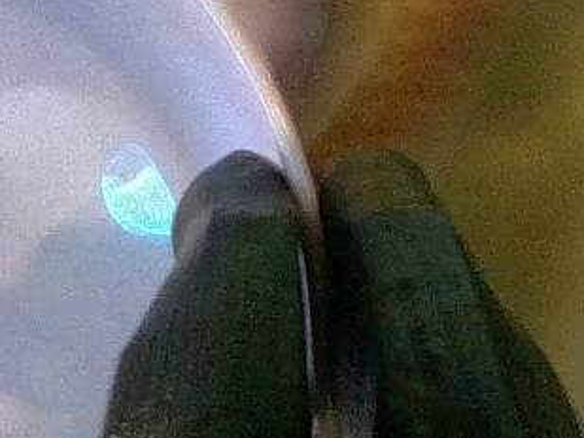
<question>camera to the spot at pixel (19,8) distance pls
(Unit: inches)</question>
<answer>roughly 4.3 in</answer>
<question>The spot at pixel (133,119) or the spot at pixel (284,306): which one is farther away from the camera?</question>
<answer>the spot at pixel (133,119)</answer>
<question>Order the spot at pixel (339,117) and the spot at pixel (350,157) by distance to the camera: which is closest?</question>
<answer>the spot at pixel (350,157)</answer>
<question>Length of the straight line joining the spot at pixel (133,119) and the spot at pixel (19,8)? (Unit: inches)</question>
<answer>roughly 0.9 in</answer>
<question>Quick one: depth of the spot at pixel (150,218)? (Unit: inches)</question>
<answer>roughly 4.6 in</answer>
